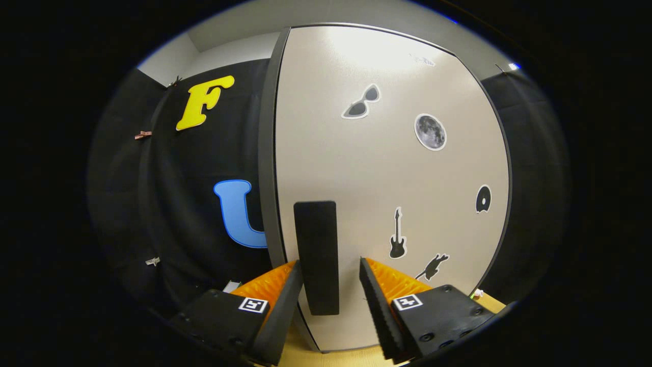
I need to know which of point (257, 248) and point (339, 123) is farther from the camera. I think point (257, 248).
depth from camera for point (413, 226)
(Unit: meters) About 0.15 m from the camera.
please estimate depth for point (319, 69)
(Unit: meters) Maybe 0.14 m.
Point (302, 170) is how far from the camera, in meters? That's 0.15 m.
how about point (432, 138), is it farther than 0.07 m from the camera yes
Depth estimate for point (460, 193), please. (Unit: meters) Depth: 0.16 m.
